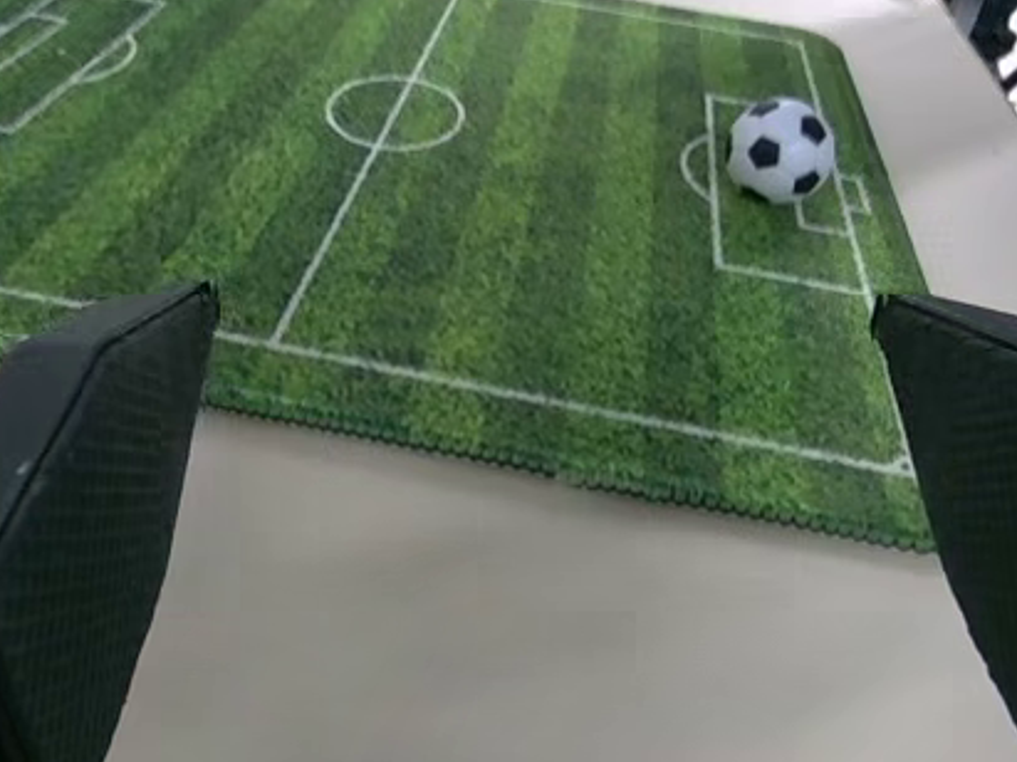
- Check whether the width of the soccer ball at pixel (783, 144) is under 0.38 inches.
A. Yes
B. No
- B.
- What depth does the camera see the soccer ball at pixel (783, 144) at?
A. 5 inches
B. 8 inches
- B.
